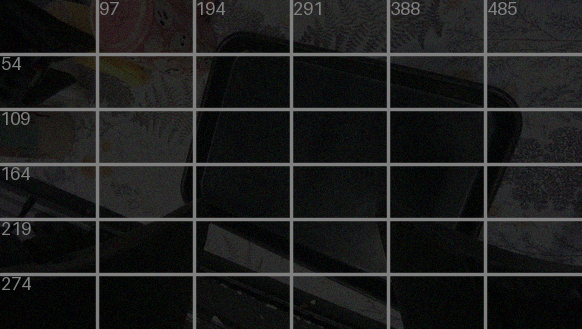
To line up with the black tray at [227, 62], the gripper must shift left.
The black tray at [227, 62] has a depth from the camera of 0.381 m.
